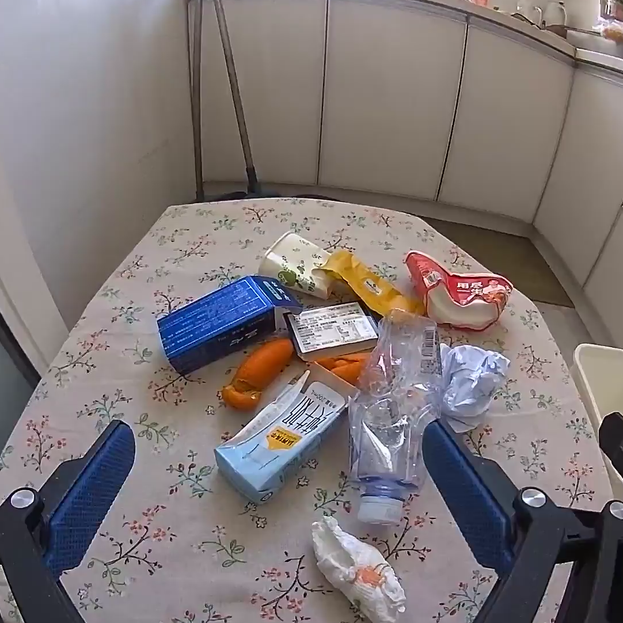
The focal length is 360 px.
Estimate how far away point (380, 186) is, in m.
1.06
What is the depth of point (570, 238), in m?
0.81
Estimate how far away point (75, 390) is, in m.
0.32
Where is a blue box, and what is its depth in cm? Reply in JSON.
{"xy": [221, 322], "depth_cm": 32.7}
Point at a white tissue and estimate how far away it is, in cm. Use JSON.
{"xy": [352, 564], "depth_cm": 19.4}
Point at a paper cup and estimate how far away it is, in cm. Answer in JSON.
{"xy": [295, 257], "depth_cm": 41.8}
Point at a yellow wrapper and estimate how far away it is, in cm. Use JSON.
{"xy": [342, 265], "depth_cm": 40.5}
